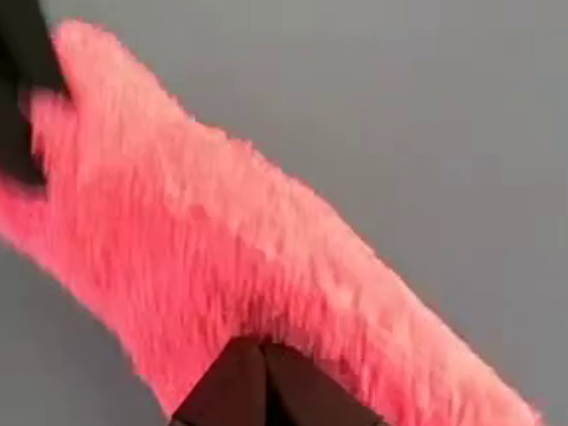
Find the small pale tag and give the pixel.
Not in the image.
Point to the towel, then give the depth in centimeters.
(227, 247), 11 centimeters
